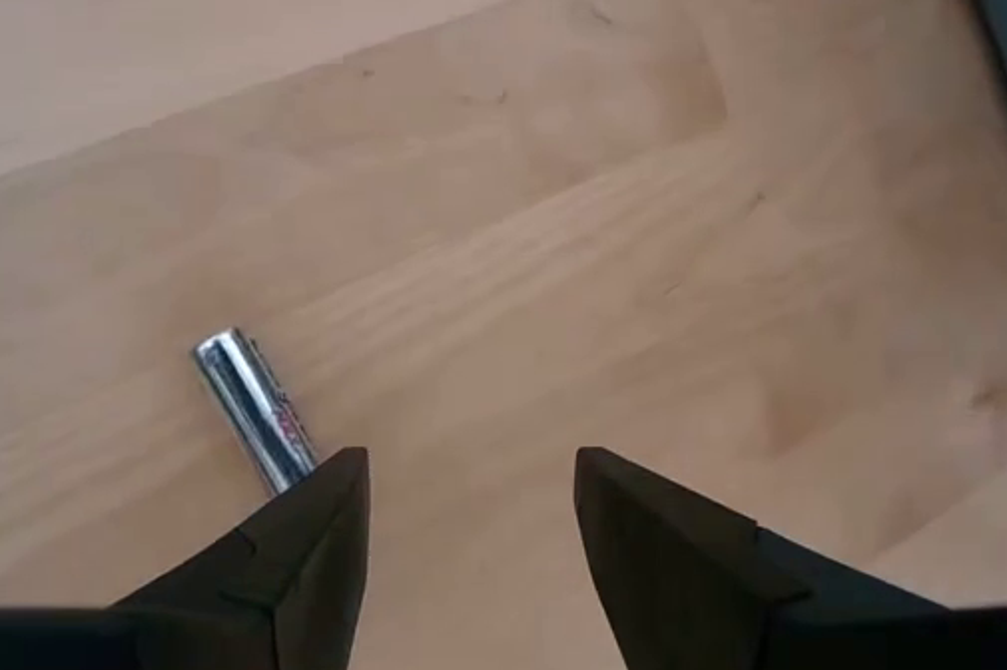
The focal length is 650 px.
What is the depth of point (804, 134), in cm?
18.1
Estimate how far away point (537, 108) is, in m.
0.16
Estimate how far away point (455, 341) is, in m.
0.15
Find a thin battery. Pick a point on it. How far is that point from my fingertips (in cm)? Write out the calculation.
Where the fingertips would meet: at (472, 478), depth ≈ 11.0 cm
Thin battery: at (250, 391), depth ≈ 13.6 cm
Forward = object depth − fingertip depth = 13.6 − 11.0 = 2.6 cm
Right of the fingertips ≈ -4.4 cm
Down from the fingertips ≈ -1.4 cm
Total distance = √(forward² + right² + down²) = √(2.6² + (-4.4)² + (-1.4)²) = 5.3 cm
